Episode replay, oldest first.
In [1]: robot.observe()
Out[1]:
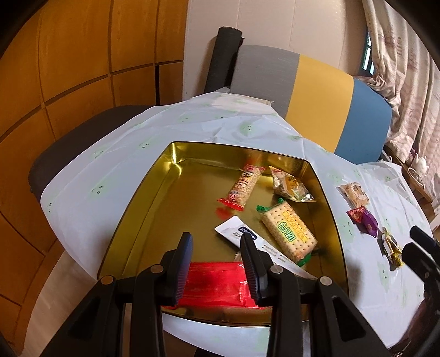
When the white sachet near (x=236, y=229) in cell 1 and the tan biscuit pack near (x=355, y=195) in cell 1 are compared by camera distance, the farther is the tan biscuit pack.
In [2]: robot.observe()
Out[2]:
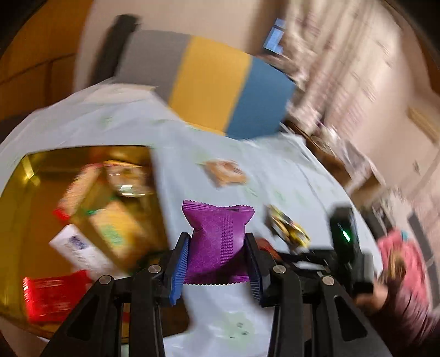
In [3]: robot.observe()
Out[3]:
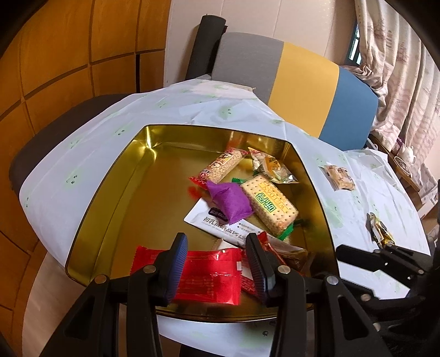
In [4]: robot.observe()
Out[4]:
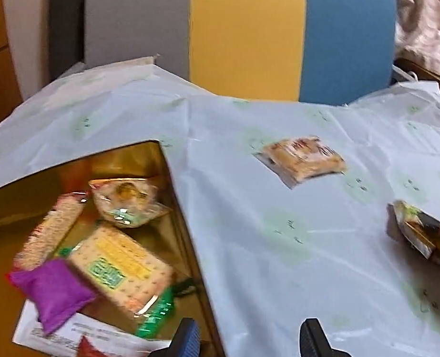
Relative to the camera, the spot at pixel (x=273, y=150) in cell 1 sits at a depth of 39.6 centimetres.
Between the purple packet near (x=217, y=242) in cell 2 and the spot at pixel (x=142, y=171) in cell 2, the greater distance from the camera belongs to the spot at pixel (x=142, y=171) in cell 2.
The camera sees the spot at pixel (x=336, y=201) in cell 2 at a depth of 57.6 centimetres.
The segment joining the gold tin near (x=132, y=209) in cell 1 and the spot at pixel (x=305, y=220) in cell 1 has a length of 26.7 centimetres.
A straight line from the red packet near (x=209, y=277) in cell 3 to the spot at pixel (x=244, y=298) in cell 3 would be 5.2 centimetres long.
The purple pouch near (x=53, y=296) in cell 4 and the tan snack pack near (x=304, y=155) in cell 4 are 28.9 centimetres apart.
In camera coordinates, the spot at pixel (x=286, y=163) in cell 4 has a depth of 32.5 centimetres.
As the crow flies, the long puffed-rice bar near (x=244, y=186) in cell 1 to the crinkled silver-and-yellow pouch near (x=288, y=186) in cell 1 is 8.1 centimetres.
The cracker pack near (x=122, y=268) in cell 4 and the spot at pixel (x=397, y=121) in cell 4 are 55.1 centimetres apart.
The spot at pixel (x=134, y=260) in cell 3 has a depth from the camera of 15.5 centimetres.
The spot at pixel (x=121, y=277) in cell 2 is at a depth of 15.2 centimetres.
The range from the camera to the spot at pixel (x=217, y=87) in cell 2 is 84.9 centimetres.
